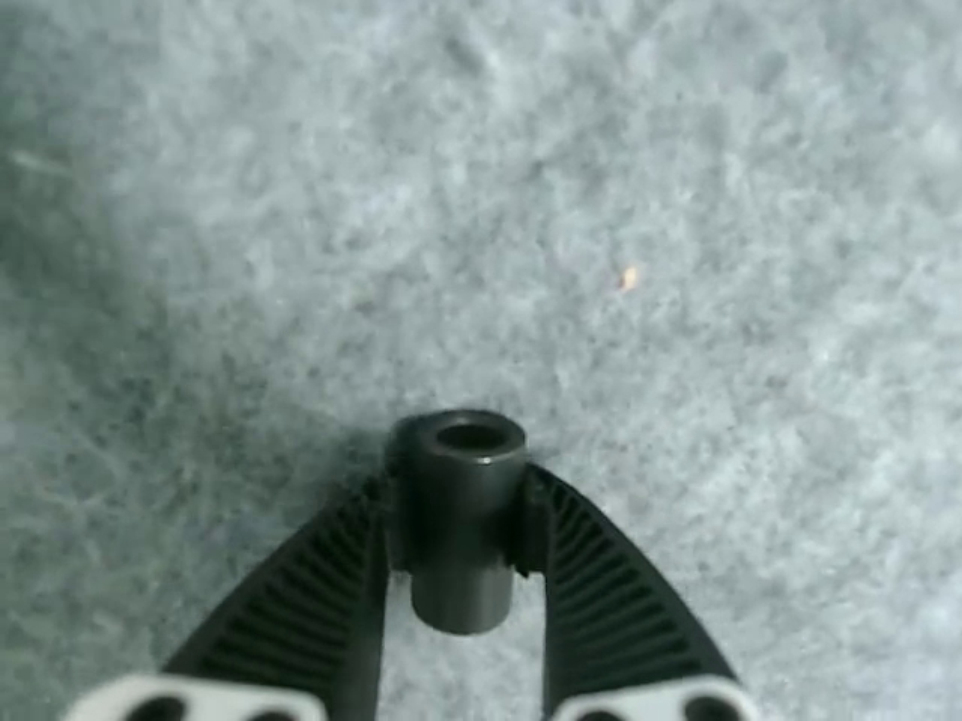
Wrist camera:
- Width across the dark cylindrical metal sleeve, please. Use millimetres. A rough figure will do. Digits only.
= 17
